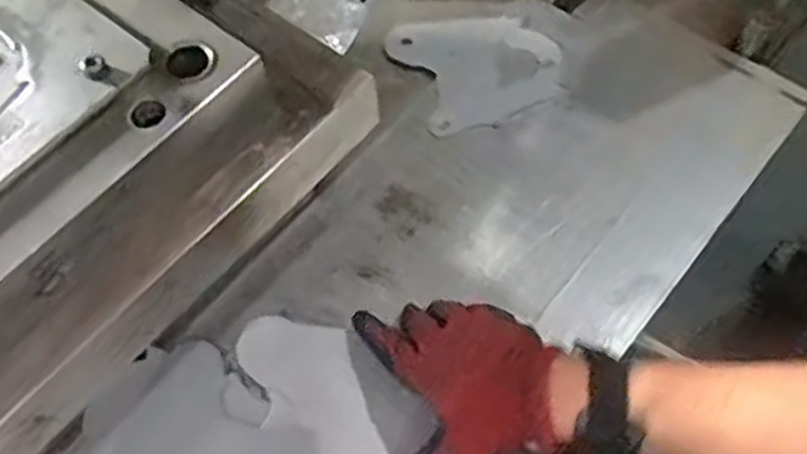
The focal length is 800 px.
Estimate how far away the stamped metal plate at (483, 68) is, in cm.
69.8
